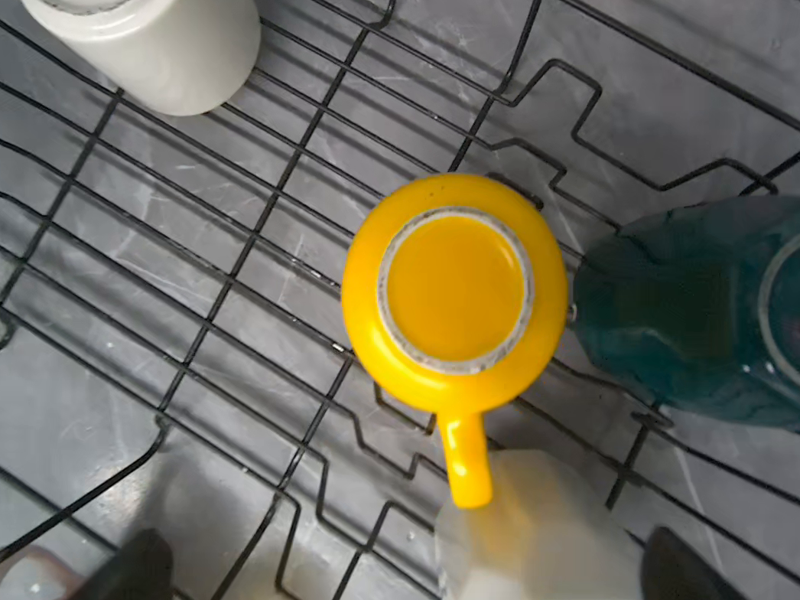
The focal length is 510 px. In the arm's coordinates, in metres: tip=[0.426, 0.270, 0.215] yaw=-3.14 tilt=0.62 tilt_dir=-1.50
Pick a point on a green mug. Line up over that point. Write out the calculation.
Green mug: at (746, 308)
Going straight down, the gripper lands at: (409, 422)
Error right in the picture ≈ 0.101 m
Error up in the picture ≈ 0.048 m
Picture right, in the arm's axes = (cos(yaw), sin(yaw)) = (cos(-3.14), sin(-3.14)) = (-1.000, -0.002)
Picture up, in the arm's axes = (-sin(yaw), cos(yaw)) = (0.002, -1.000)
Move = error right · picture right + error up · picture up = 0.101 · (-1.000, -0.002) + 0.048 · (0.002, -1.000) = (-0.101, -0.048) m
Target = tip + move = (0.426, 0.270) + (-0.101, -0.048) = (0.325, 0.222) m
Distance to move = √((-0.101)² + (-0.048)²) = 0.112 m
Lined up already (within 0.02 m)? 0.112 ≥ 0.02, so no
